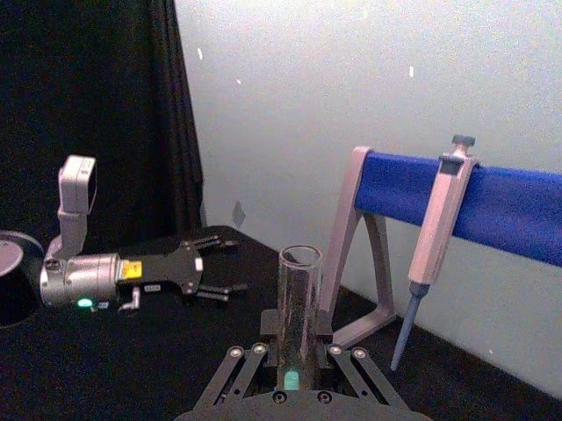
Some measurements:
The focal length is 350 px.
farthest of point x=515, y=284 and the tube at x=299, y=303 = point x=515, y=284
distance from camera to point x=169, y=135 = 98 centimeters
point x=167, y=102 z distance from camera = 96 centimeters
lens-to-point x=328, y=292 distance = 43 centimeters
point x=65, y=129 camera range = 85 centimeters
additional distance point x=248, y=54 beyond point x=403, y=336 = 39 centimeters
the tube at x=299, y=303 distance from point x=328, y=292 = 31 centimeters
